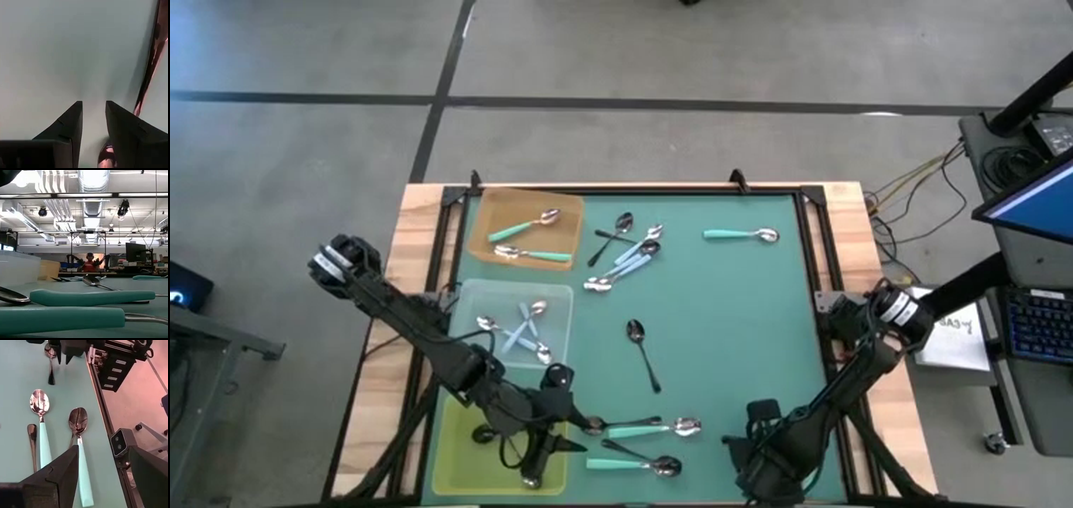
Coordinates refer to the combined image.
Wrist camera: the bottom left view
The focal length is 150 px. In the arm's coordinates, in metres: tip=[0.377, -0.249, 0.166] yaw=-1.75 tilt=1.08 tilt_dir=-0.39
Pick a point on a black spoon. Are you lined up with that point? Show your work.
Black spoon: at (32, 445)
Where the gripper would land, going straight down: (59, 503)
Offset right in the picture ~ -0.060 m
Offset up in the picture ~ 0.088 m
Picture right, in the arm's axes = (cos(yaw), sin(yaw)) = (cos(-1.75), sin(-1.75)) = (-0.178, -0.984)
Picture up, in the arm's axes = (-sin(yaw), cos(yaw)) = (0.984, -0.178)
Move = offset right * picture right + offset up * picture up = -0.060 * (-0.178, -0.984) + 0.088 * (0.984, -0.178) = (0.097, 0.043) m
Goal = tip + move = (0.377, -0.249) + (0.097, 0.043) = (0.474, -0.206) m
Distance to move = sqrt(0.097**2 + 0.043**2) = 0.106 m
Lined up (within 0.02 m)? 0.106 >= 0.02, so no
